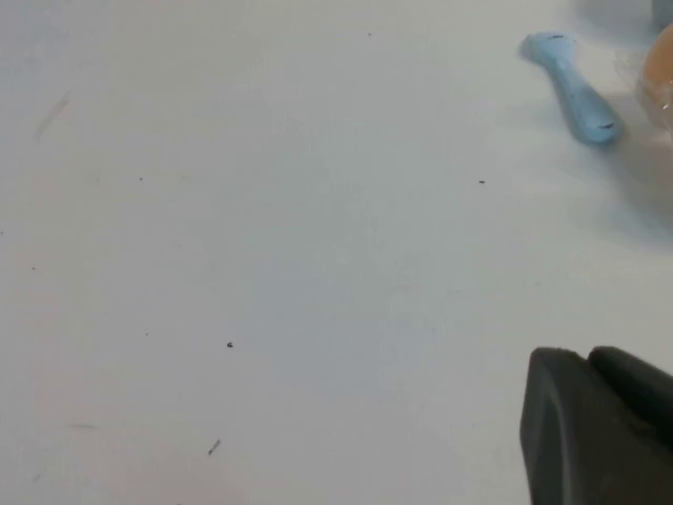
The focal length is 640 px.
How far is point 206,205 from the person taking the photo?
0.390 metres

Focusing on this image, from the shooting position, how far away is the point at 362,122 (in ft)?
1.467

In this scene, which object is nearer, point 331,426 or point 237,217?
point 331,426

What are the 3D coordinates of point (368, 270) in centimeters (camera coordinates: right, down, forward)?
(1.6, 0.6, 33.2)

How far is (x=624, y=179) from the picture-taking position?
366 mm

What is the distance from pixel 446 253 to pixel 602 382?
240 millimetres

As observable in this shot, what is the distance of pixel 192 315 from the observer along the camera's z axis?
320mm

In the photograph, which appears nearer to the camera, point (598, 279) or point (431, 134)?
point (598, 279)

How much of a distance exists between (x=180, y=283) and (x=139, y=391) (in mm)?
70

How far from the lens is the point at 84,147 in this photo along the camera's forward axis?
1.505 feet

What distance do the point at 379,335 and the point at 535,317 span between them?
72mm

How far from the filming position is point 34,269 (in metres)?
0.359

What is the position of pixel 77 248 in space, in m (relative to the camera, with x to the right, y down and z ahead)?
(-0.150, -0.006, 0.370)

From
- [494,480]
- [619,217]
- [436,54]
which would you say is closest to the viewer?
[494,480]

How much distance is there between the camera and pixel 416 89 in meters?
0.475

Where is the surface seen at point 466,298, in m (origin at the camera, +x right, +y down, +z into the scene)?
(0.062, 0.019, 0.310)

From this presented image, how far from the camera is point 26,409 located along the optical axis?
28.7 cm

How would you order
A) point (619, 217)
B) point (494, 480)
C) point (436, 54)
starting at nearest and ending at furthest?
point (494, 480), point (619, 217), point (436, 54)

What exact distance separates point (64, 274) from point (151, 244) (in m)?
0.048

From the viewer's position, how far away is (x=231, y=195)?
15.64 inches

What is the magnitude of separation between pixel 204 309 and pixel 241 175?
0.400ft

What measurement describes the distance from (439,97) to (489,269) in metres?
0.186

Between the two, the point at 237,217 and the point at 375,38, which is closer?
the point at 237,217
